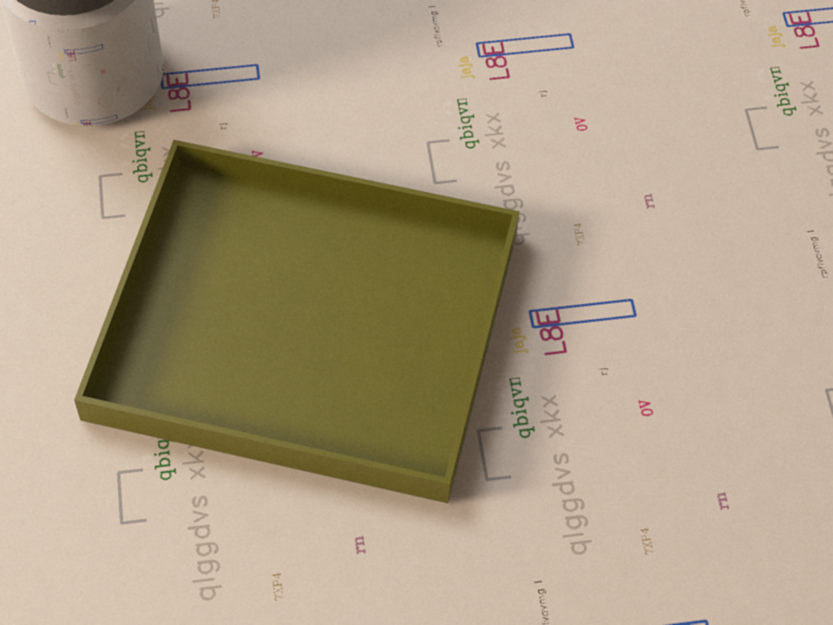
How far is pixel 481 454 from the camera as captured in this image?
864mm

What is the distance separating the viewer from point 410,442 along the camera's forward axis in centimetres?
86.3

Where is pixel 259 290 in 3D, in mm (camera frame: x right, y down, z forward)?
(-77, -11, 904)

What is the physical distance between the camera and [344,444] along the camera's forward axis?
33.92 inches

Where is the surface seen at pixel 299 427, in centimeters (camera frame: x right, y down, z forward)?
(-5.5, 5.4, 86.6)

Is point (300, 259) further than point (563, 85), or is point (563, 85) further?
point (563, 85)

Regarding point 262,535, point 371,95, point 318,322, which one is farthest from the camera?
point 371,95

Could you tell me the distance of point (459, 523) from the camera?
2.773 ft

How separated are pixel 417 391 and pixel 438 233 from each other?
0.090 metres

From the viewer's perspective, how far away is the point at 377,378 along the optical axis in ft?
2.888

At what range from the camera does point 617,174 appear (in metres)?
0.947

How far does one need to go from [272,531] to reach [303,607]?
0.130 feet

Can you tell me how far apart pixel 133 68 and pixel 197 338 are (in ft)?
0.478

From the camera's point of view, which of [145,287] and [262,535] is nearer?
[262,535]

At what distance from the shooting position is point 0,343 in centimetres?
89.0

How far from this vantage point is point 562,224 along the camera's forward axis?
0.931 metres

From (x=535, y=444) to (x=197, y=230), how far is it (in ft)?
0.664

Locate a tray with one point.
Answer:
(303, 320)
